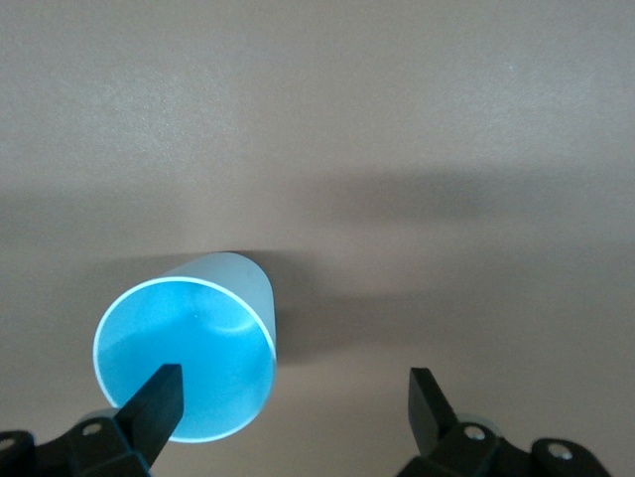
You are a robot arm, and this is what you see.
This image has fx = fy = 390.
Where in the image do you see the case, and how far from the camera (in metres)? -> I can't tell, because I don't see any case.
Along the viewing direction, how far away is the small light-blue tapered cup (metres)? -> 0.214 m from the camera.
what is distance of the spot at pixel (50, 230) to the camera
Measure in metres. -> Its depth is about 0.228 m.
Say whether the spot at pixel (571, 224) is located less than 0.4 m from the camera that shot this. (Y/N) -> Y.
